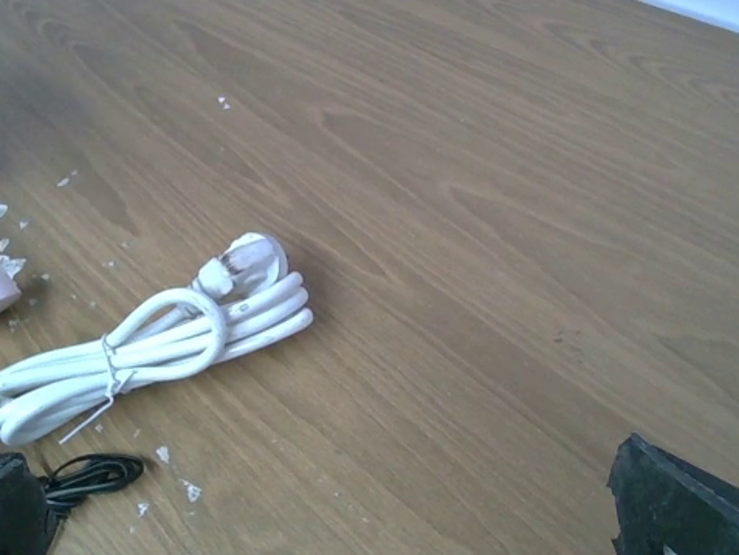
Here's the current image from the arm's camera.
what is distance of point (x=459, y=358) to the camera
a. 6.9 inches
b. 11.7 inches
b
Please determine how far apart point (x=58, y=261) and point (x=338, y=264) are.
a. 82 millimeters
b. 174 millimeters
b
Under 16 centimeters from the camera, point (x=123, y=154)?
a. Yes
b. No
b
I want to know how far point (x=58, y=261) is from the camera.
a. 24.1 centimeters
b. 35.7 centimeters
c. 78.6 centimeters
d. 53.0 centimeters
b
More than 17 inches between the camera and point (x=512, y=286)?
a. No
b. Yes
a
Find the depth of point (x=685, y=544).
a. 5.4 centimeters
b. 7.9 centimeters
b
